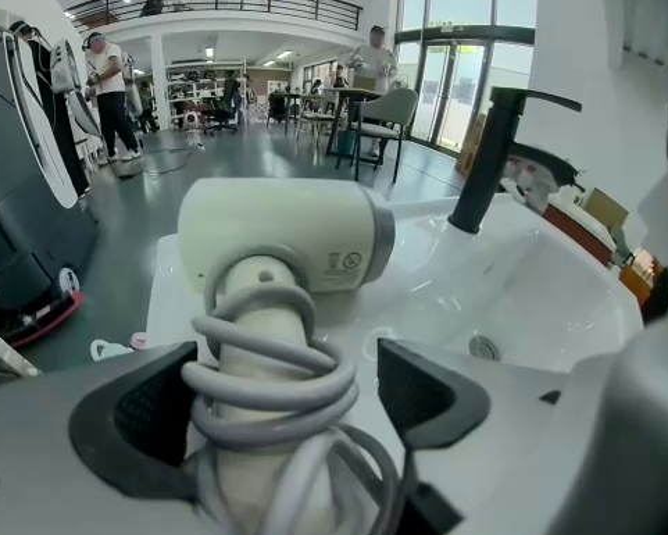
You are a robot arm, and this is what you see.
sensor-to-spot at (254, 53) distance:
3.60 meters
camera proximity the spot at (322, 52) vs the spot at (182, 310):
The spot at (182, 310)
lens-to-spot at (290, 46) distance:
3.41 meters
the spot at (254, 53) to the spot at (322, 52) straight line:
1.96 meters
closest between the spot at (186, 139) and the spot at (436, 71):
The spot at (186, 139)
